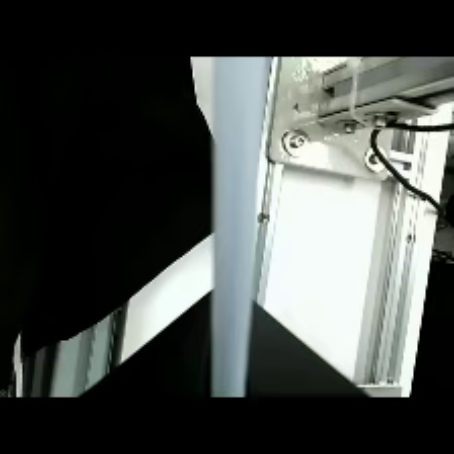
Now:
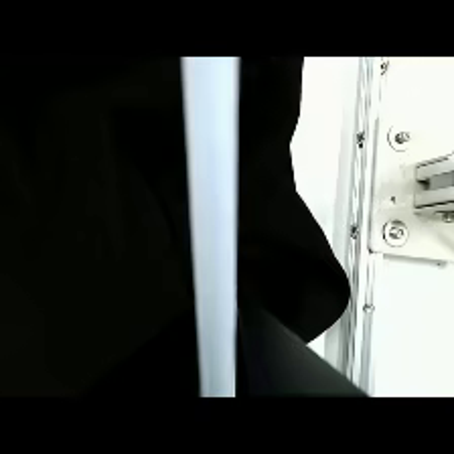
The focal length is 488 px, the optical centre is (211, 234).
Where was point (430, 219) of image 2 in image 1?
[333, 130]
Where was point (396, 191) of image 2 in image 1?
[301, 99]
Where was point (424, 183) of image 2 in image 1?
[330, 91]
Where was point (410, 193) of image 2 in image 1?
[315, 102]
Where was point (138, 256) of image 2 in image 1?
[14, 147]
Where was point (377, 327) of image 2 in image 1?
[274, 238]
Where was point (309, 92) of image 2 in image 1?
out of view
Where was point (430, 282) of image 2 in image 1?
[333, 197]
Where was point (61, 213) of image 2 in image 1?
out of view
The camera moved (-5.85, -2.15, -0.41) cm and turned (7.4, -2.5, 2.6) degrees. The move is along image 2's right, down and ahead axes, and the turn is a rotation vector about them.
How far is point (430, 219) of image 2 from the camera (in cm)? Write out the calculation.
Same point in image 1: (333, 130)
Lens distortion: small
With the camera's turn undone = (333, 130) rotated by (-7.4, 2.5, -2.6) degrees = (350, 188)
Disparity in x = 350 - 430 = -80 px
Pixels from centre = 350 - 211 = 139 px
Depth = (focal length × move right - pixels from centre × move ahead) / disparity = (488 × (-5.85) - 139 × (-0.41)) / (-80) = (-2854.8 - (-56.99)) / (-80) = -2797.81 / (-80) = 35.0 cm
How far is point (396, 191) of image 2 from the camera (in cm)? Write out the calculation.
Same point in image 1: (301, 99)
Lens distortion: small
With the camera's turn undone = (301, 99) rotated by (-7.4, 2.5, -2.6) degrees = (316, 160)
Disparity in x = 316 - 396 = -80 px
Pixels from centre = 316 - 211 = 105 px
Depth = (focal length × move right - pixels from centre × move ahead) / disparity = (488 × (-5.85) - 105 × (-0.41)) / (-80) = (-2854.8 - (-43.05)) / (-80) = -2811.75 / (-80) = 35.1 cm
